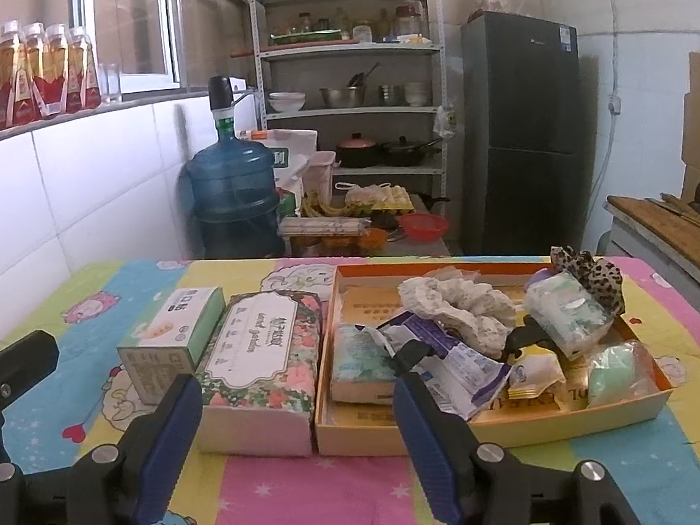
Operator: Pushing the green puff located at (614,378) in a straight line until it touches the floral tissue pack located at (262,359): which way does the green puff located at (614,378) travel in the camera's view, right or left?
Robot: Left.
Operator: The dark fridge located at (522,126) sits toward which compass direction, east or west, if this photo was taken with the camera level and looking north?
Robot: East.
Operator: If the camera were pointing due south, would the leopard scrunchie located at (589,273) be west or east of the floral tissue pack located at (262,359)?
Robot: West.
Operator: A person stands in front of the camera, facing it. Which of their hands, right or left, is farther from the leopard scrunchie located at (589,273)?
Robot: Right.
